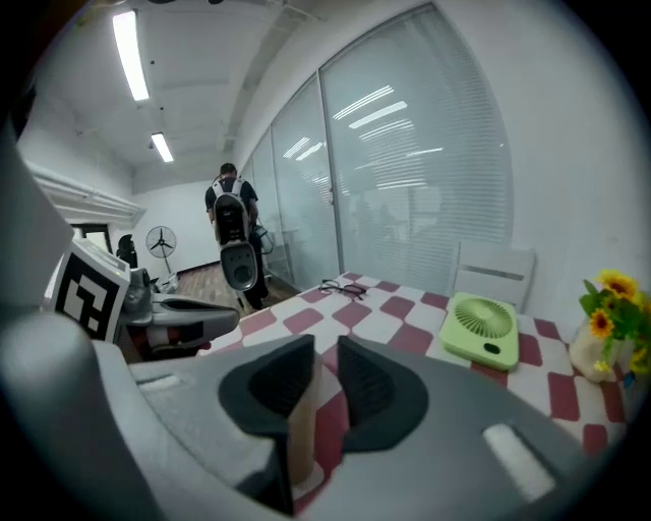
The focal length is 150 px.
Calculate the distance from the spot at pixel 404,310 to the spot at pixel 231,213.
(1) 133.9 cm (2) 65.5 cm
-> 1
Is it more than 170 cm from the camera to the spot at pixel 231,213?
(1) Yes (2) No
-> 2
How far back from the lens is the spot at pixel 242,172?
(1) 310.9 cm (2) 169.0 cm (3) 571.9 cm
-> 1
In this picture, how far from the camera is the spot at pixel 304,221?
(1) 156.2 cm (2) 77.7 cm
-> 1
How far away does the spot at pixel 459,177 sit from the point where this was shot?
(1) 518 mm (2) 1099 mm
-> 1
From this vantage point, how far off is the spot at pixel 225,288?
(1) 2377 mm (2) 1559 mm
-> 1
